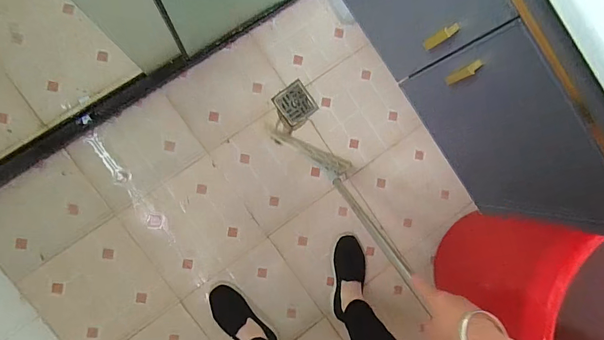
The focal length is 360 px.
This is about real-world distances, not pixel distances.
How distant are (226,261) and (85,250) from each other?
1.242 feet

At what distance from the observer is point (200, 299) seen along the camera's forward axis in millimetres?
1028

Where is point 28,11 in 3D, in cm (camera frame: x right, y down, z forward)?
(-73.9, -42.8, 97.3)

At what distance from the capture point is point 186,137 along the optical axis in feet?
3.374

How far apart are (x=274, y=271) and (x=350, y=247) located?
0.238 m

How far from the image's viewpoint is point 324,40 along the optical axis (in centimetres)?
108.7

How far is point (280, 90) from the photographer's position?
42.18 inches

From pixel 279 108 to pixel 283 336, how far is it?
670mm

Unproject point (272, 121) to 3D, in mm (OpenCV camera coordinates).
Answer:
(-87, -142, 1061)

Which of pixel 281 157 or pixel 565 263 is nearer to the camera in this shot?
pixel 565 263

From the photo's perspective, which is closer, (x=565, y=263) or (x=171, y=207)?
(x=565, y=263)

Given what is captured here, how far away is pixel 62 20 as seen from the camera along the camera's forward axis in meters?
0.976

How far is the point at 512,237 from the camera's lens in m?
1.017

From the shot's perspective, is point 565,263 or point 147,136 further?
point 147,136

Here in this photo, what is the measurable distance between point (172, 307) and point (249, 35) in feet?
2.656

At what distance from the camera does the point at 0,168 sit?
96.0 centimetres

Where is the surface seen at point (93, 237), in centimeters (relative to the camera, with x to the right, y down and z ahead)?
(-57.2, 18.4, 98.7)

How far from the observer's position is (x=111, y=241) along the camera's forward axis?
993mm

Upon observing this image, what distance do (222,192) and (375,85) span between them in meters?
0.564

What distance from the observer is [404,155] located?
1.127 m

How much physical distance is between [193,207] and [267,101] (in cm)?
37.3
